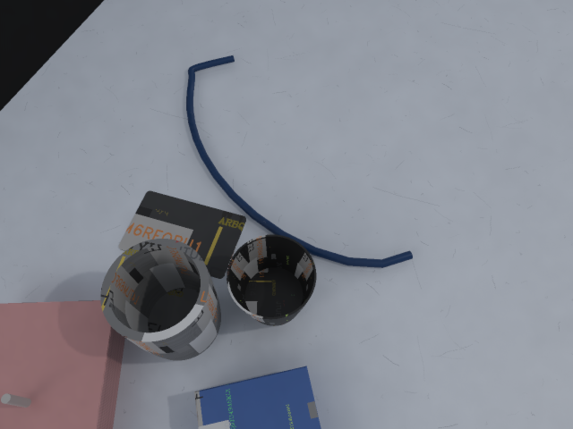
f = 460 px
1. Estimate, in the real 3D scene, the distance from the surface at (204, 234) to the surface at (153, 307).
7cm.
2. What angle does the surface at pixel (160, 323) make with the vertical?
90°.
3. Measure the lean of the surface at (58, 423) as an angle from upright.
90°.
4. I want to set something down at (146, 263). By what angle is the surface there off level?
89°.
